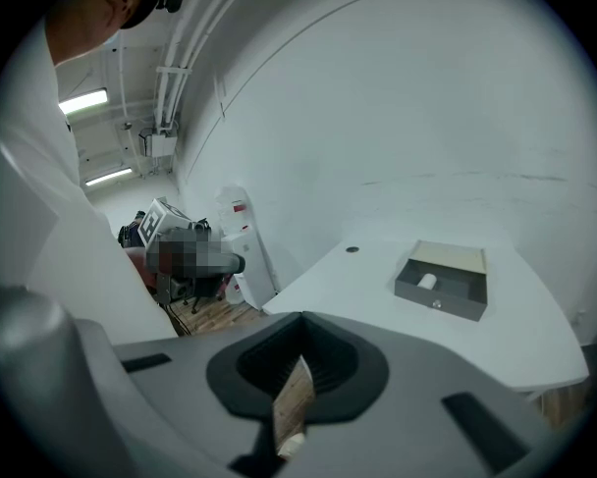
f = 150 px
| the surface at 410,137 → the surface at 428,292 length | 54.4 cm |
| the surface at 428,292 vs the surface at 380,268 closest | the surface at 428,292 |
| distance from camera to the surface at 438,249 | 33.5 cm |
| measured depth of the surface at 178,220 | 18.8 cm |
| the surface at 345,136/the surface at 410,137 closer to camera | the surface at 410,137 |
